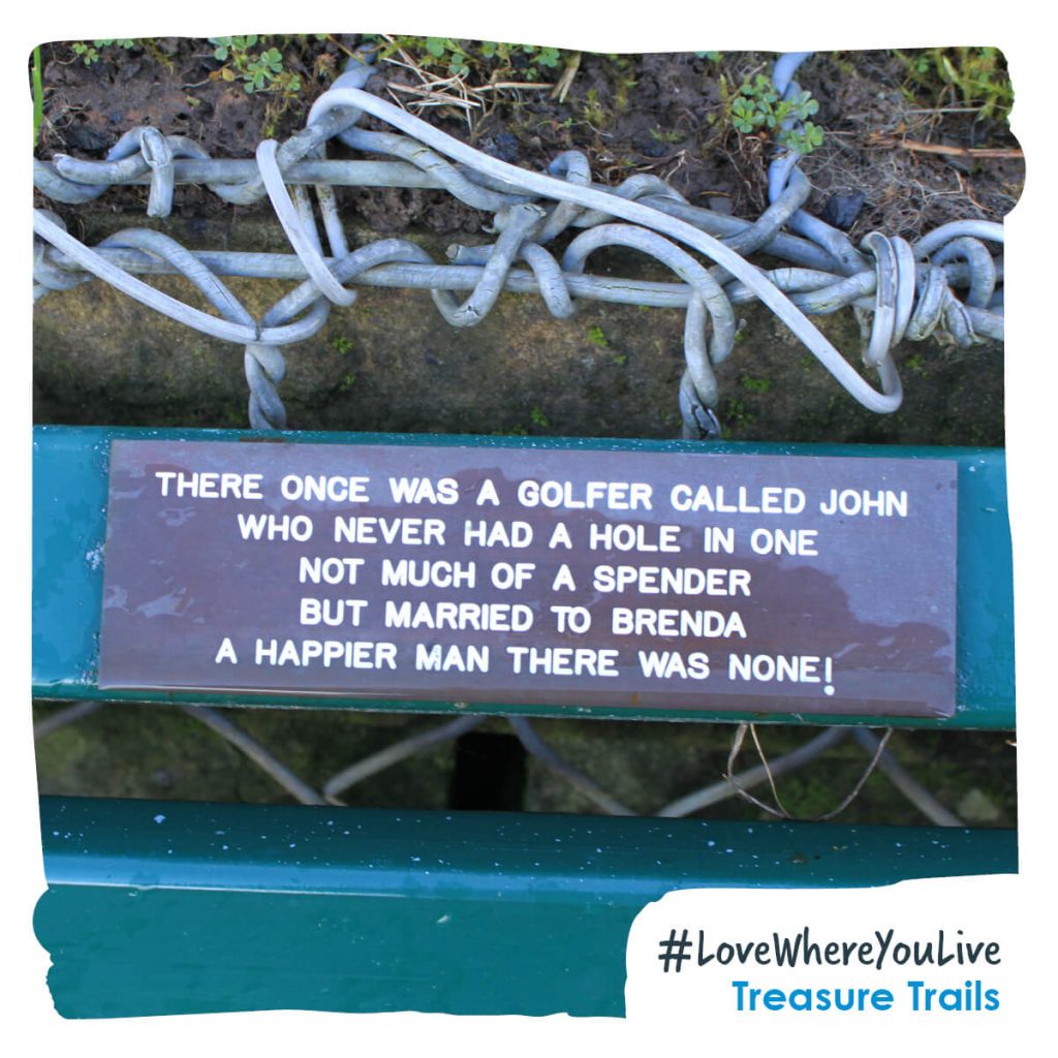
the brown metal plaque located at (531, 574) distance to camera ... 37.2 centimeters
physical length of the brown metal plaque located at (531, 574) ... 20.0 centimeters
